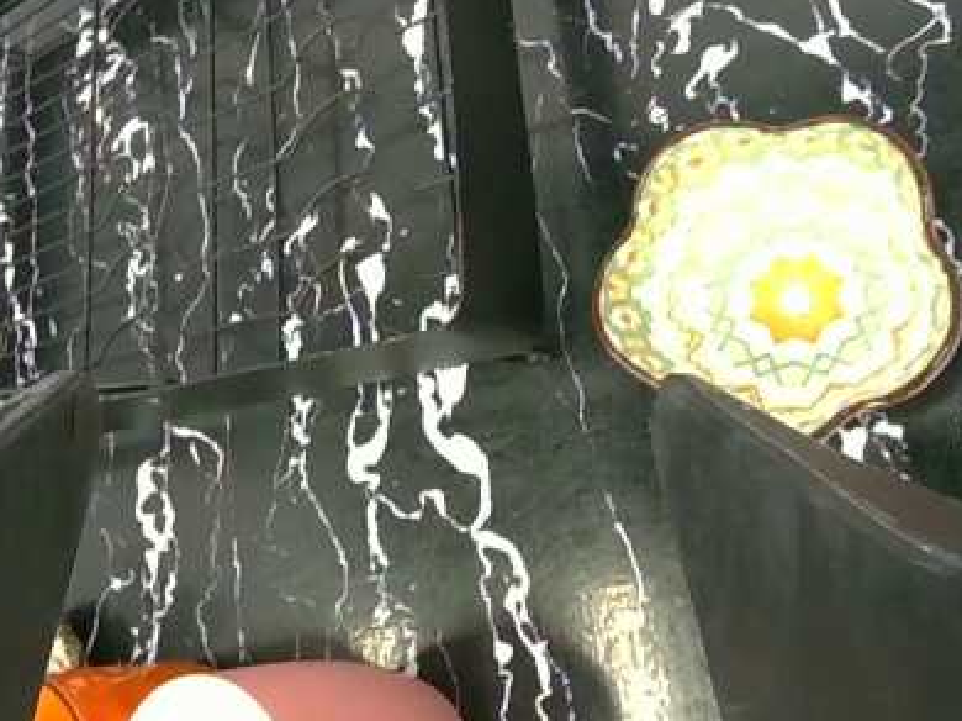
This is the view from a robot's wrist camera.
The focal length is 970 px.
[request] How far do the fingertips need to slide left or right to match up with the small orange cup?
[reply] Left: 104mm.
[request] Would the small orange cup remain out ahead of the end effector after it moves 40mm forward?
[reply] No.
